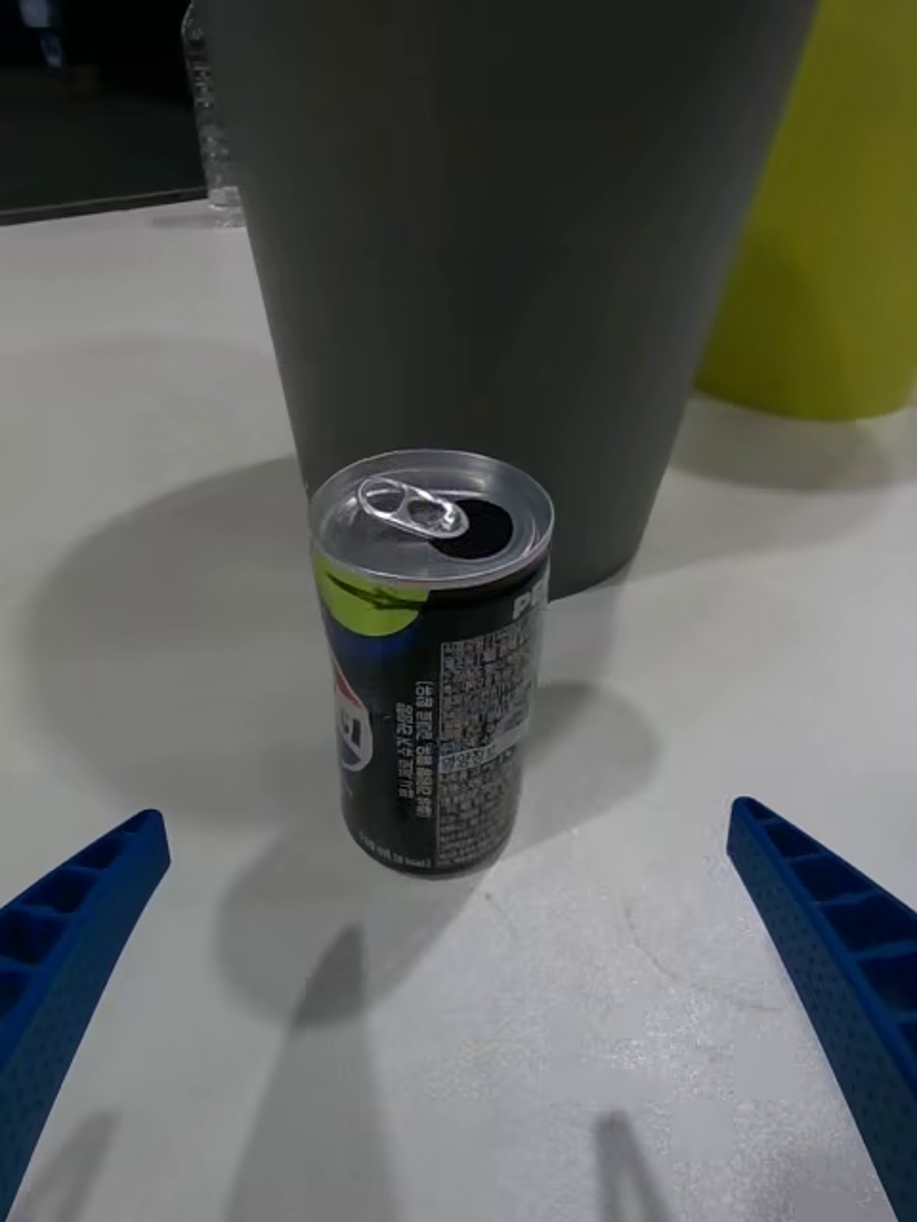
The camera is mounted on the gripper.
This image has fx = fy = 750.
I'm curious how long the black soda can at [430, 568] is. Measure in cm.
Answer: Approx. 11.2 cm
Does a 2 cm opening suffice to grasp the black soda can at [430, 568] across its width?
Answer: No
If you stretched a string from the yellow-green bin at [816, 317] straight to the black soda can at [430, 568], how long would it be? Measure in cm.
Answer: Approx. 35.1 cm
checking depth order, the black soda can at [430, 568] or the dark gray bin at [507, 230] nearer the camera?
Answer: The black soda can
